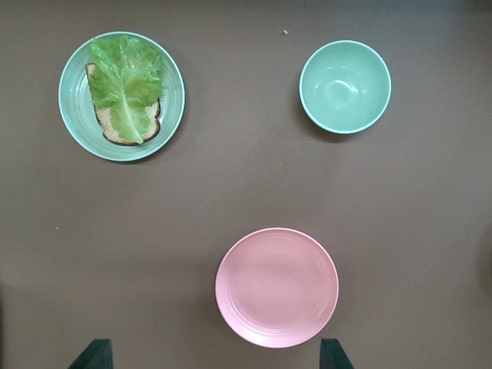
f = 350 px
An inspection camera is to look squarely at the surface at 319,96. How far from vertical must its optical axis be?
Around 15°.

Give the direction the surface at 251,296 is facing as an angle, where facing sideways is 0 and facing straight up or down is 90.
Around 89°.

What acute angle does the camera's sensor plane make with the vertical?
Around 89°.

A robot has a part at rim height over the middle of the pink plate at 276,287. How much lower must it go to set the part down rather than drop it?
Around 2.3 cm.

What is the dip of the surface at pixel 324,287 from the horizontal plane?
Around 34°.

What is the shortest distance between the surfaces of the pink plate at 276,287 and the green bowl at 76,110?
Around 19.8 cm.

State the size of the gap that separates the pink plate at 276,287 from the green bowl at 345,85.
Around 16.3 cm.

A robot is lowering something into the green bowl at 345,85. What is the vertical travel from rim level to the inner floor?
Around 3.0 cm.

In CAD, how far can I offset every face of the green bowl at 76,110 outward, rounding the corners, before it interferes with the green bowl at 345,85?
Around 18.0 cm.

